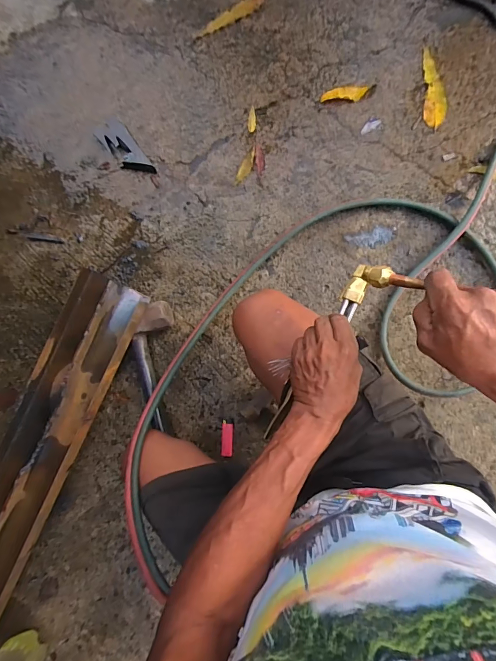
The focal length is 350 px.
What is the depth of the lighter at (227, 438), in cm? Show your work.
Edge pixels: (227, 420), (226, 458)
True size ≈ 8.0 cm
Size in the image = √((227 − 226)² + (458 − 420)²) = 38 px
Depth = focal length × true size ÷ size in the image = 350 × 8.0 ÷ 38 = 73.7 cm
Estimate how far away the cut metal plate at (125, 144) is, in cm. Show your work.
Edge pixels: (109, 121), (154, 175)
True size ≈ 16.7 cm
Size in the image = √((154 − 109)² + (175 − 121)²) = 70 px
Depth = focal length × true size ÷ size in the image = 350 × 16.7 ÷ 70 = 83.5 cm
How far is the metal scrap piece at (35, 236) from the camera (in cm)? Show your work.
Edge pixels: (6, 232), (64, 241)
True size ≈ 14.4 cm
Size in the image = √((64 − 6)² + (241 − 232)²) = 59 px
Depth = focal length × true size ÷ size in the image = 350 × 14.4 ÷ 59 = 85.4 cm
